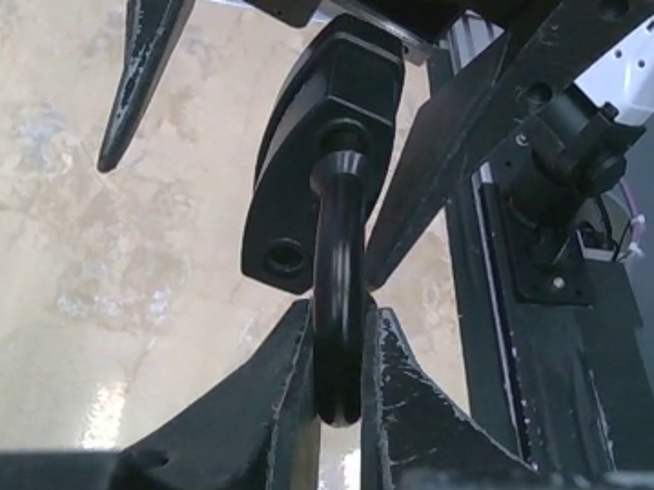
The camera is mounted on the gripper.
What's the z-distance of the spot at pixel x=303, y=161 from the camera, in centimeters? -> 15.4 cm
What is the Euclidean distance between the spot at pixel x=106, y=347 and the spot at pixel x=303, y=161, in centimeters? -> 37.2 cm
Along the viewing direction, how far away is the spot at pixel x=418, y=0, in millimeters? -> 228 mm
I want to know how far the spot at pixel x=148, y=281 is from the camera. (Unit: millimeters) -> 524 mm
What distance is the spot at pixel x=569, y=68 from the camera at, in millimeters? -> 192 mm
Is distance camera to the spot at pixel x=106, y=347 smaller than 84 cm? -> Yes
